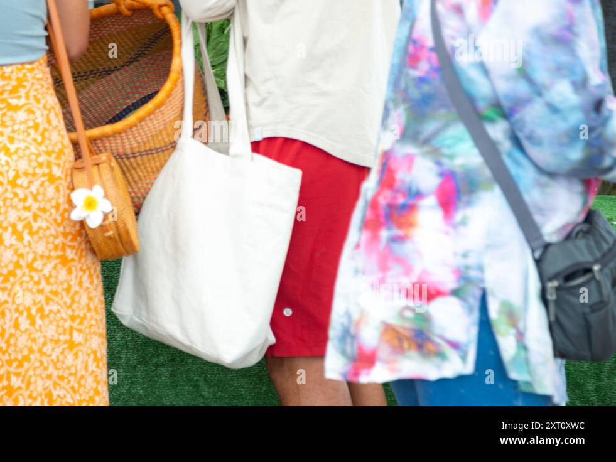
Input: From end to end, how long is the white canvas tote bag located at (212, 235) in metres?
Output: ~0.62 m
